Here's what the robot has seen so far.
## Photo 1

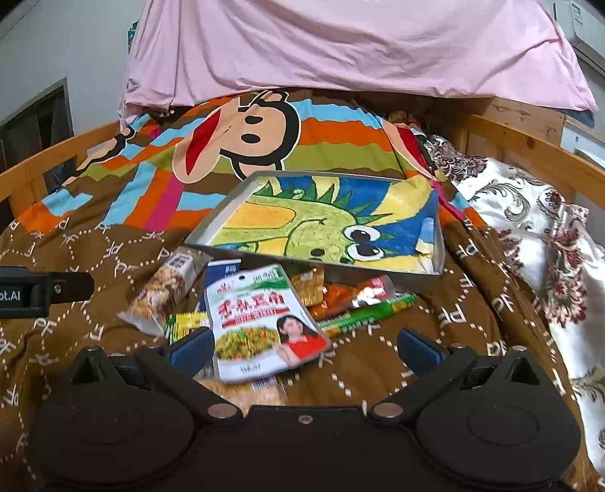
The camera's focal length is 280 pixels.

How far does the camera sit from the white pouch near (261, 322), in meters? 0.258
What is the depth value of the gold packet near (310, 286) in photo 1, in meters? 0.301
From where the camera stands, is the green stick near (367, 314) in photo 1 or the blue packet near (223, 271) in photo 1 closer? green stick
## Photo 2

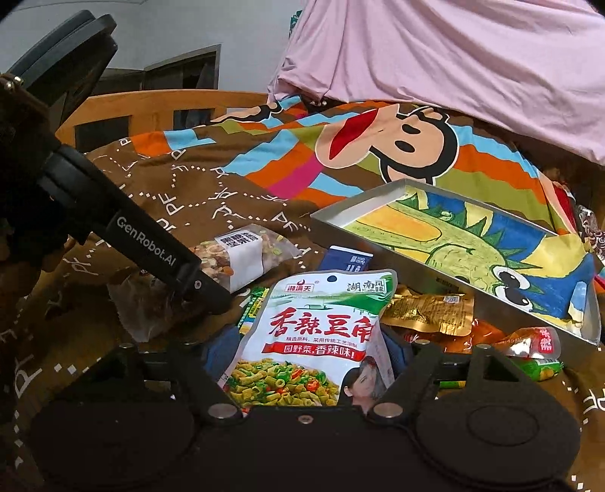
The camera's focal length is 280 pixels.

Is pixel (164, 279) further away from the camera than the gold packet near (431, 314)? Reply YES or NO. NO
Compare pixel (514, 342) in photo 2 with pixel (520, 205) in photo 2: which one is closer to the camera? pixel (514, 342) in photo 2
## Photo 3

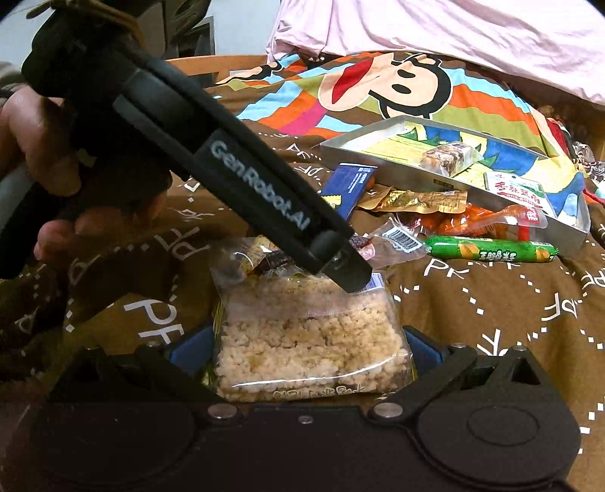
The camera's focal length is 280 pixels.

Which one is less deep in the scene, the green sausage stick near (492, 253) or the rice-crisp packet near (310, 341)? rice-crisp packet
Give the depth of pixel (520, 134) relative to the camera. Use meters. 0.388
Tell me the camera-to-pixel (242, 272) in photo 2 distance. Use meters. 0.204
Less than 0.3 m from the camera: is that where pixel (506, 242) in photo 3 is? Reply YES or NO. YES
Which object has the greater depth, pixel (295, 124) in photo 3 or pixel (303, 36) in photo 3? pixel (303, 36) in photo 3
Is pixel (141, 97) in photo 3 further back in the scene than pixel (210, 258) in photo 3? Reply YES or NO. NO
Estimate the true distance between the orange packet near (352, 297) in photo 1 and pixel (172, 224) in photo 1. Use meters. 0.340
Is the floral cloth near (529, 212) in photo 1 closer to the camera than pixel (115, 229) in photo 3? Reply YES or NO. NO
